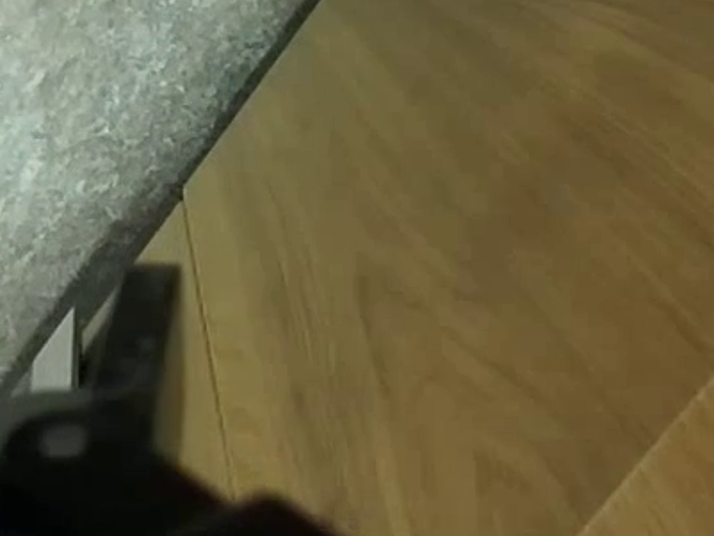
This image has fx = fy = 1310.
Depth reading at the spot at pixel (588, 488) (inches)? Roughly is fine. -> Approximately 13 inches.
Depth reading at the spot at pixel (616, 47) (inches)? Roughly is fine. -> Approximately 18 inches.
Depth reading at the spot at pixel (572, 104) (inches)? Roughly is fine. -> Approximately 18 inches.
